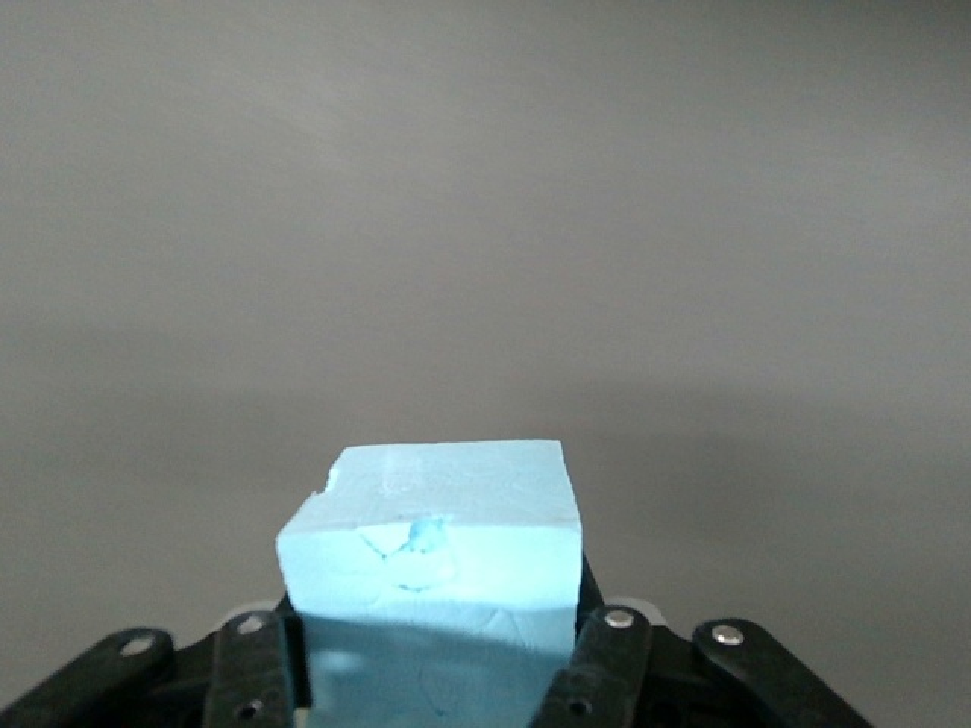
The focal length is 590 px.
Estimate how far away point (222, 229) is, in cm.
40.3
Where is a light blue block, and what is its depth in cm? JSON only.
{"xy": [433, 561], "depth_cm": 11.8}
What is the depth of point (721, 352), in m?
0.40
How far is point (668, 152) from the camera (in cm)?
37.5
